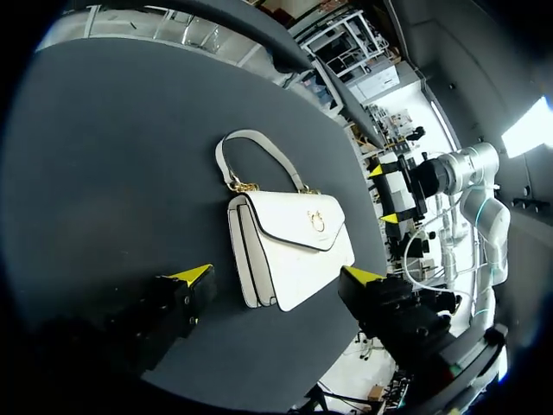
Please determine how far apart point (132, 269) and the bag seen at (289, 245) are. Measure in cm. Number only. 16.7
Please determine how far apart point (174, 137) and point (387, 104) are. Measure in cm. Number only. 624.5
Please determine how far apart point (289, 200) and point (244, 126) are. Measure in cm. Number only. 15.7
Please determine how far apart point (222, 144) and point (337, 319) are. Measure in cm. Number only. 38.4
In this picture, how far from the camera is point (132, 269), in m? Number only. 0.124
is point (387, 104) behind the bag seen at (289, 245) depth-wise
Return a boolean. True
